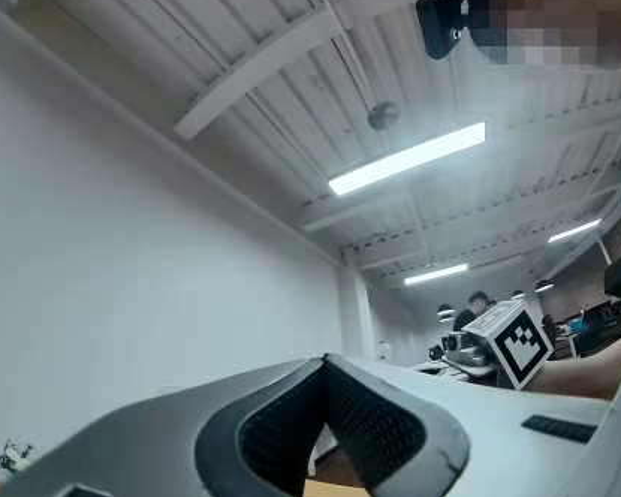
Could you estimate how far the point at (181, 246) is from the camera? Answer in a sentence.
The estimated depth of the point at (181, 246) from the camera is 140.5 cm.
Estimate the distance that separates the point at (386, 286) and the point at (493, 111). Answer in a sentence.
As the crow flies, the point at (386, 286) to the point at (493, 111) is 366.3 cm.
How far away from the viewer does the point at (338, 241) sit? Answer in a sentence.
Measured from the camera, the point at (338, 241) is 344.2 cm away.
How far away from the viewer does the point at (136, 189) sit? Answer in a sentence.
Relative to the camera, the point at (136, 189) sits at a depth of 120.5 cm.
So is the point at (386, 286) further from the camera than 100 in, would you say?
Yes
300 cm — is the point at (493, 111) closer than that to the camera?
Yes
